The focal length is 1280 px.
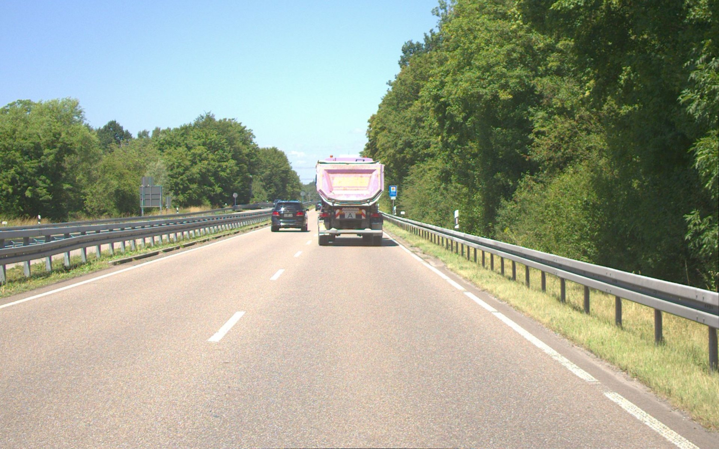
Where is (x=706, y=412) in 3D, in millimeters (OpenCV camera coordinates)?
(2541, 1391, 9340)

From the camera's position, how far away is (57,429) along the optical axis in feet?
29.0

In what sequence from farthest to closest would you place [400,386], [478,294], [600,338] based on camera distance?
1. [478,294]
2. [600,338]
3. [400,386]

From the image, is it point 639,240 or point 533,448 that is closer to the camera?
point 533,448

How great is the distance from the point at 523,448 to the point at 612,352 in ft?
16.6

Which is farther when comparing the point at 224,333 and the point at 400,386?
the point at 224,333

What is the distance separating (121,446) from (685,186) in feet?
56.7

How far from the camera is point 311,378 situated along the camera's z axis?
38.2 ft

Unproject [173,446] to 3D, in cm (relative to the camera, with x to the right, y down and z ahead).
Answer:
(-117, 144, 820)

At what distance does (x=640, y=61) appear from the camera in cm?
2340

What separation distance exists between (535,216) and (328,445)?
35.1m

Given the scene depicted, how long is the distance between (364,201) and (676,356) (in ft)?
114

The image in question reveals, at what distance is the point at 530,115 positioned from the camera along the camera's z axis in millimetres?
46999

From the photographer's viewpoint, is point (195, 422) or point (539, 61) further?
point (539, 61)

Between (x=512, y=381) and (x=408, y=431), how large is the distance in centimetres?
293

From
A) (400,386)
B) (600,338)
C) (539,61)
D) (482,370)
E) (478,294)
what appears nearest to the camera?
(400,386)

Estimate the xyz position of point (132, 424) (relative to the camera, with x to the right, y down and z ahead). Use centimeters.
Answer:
(-157, 143, 899)

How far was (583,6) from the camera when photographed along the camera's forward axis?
79.2 feet

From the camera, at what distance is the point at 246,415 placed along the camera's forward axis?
9424 millimetres

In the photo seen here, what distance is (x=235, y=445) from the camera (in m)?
8.28

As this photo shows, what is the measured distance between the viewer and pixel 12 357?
12.9m

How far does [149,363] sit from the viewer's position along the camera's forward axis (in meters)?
12.5

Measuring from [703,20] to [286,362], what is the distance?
31.4 ft
